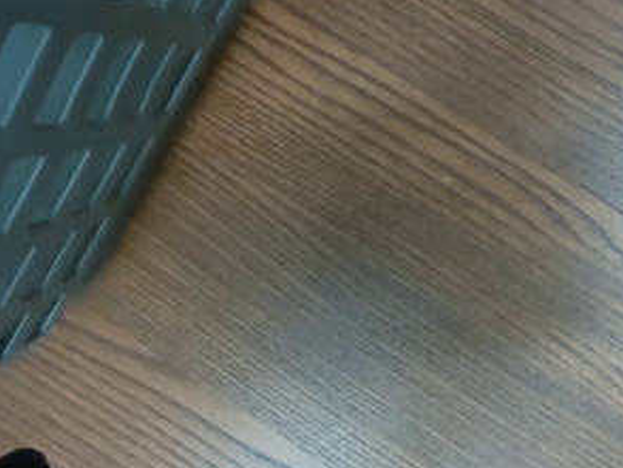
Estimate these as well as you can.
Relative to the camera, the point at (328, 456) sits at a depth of 31 centimetres.
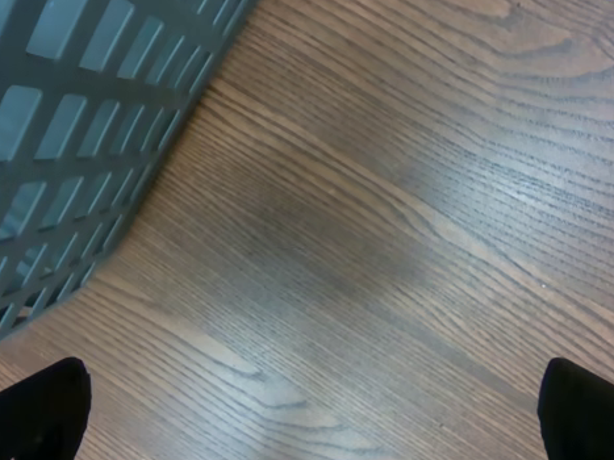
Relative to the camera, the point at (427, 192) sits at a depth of 27 centimetres.
